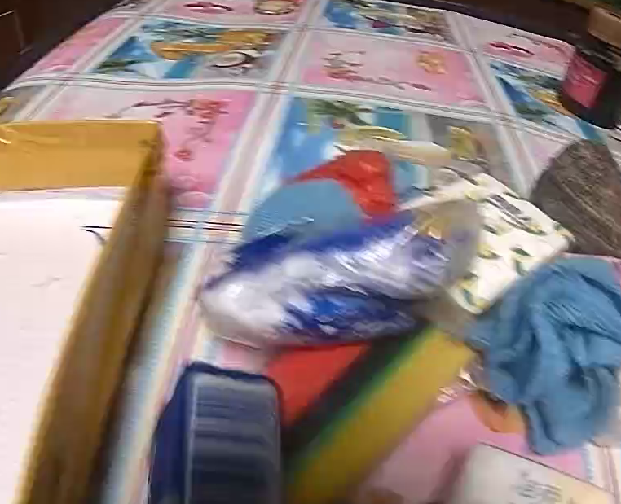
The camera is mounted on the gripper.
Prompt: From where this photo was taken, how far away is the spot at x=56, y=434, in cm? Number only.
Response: 10.2

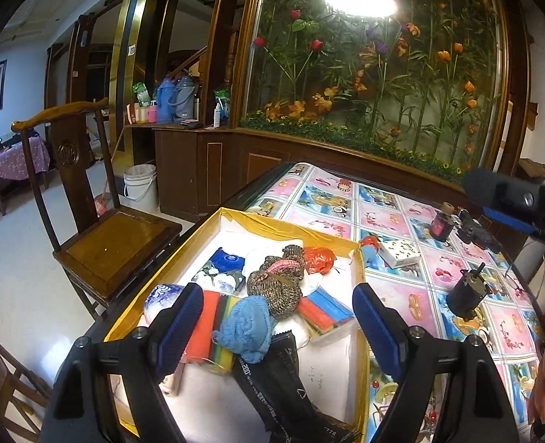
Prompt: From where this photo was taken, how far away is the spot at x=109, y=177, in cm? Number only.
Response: 78.8

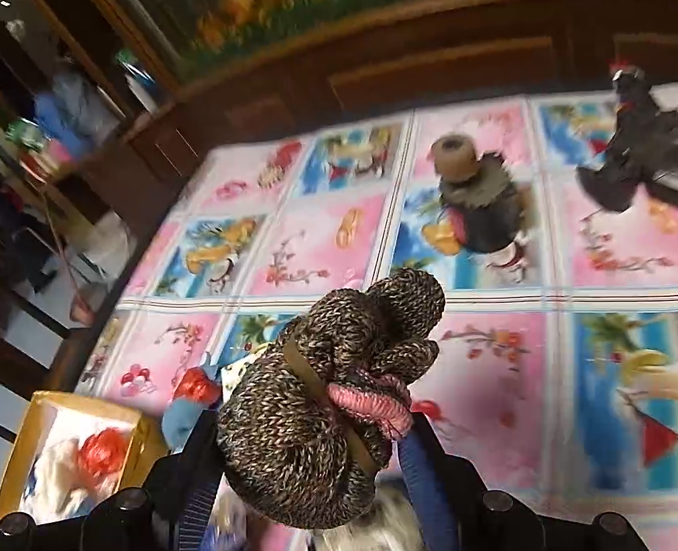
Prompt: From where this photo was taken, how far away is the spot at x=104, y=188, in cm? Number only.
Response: 156.9

